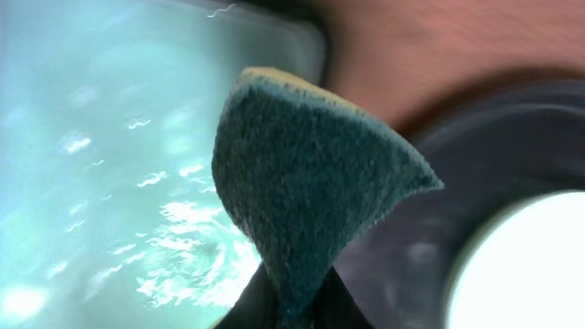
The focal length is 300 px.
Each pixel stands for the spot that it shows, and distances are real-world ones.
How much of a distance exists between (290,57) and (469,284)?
23.1cm

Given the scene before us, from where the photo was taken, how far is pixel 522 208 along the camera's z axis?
0.244m

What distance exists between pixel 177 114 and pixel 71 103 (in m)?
0.058

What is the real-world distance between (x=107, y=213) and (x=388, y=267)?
19.9 cm

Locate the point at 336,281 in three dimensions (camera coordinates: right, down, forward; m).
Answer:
(0.011, 0.029, 0.075)

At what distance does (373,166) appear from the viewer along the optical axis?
0.101 metres

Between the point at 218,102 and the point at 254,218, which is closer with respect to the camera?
the point at 254,218

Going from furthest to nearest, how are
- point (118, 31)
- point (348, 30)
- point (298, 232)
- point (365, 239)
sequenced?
point (365, 239) → point (348, 30) → point (118, 31) → point (298, 232)

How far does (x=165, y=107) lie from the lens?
0.595 feet

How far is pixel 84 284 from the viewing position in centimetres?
19.1

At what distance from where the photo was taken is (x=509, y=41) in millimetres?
219

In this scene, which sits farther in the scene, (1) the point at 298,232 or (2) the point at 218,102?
(2) the point at 218,102

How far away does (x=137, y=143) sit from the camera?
0.182 metres

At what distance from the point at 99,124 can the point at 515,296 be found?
1.132 ft

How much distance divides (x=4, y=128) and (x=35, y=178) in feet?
0.103

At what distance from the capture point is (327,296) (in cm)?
6.7

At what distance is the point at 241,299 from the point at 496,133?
0.779 ft

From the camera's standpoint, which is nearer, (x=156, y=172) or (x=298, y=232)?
(x=298, y=232)

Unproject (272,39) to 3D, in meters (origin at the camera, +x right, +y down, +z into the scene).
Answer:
(-0.012, -0.077, 0.185)

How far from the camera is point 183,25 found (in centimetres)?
17.4

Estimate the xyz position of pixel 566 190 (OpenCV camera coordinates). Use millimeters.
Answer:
(229, 22, 249)

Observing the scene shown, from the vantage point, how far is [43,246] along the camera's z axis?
0.600ft

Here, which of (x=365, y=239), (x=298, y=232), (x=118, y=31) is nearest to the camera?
(x=298, y=232)
